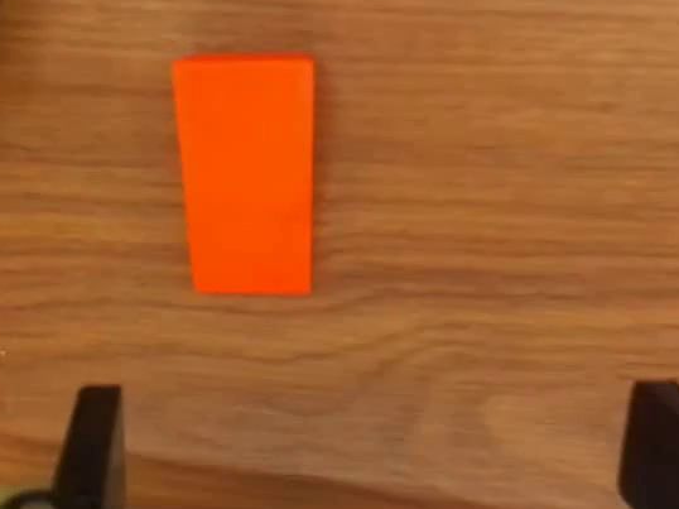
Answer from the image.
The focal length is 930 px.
[request] For a 0.8 inches opening, is the orange block narrow enough?
Options: No | Yes
[reply] No
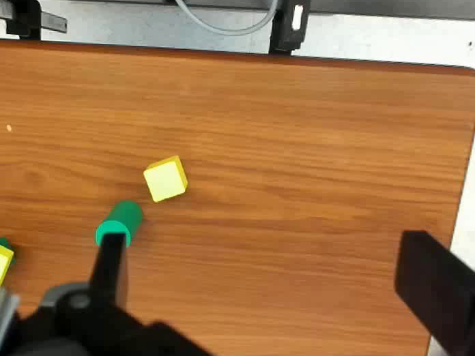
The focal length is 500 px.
[request] For a 3 inches opening, is the yellow cube narrow enough?
Options: No | Yes
[reply] Yes
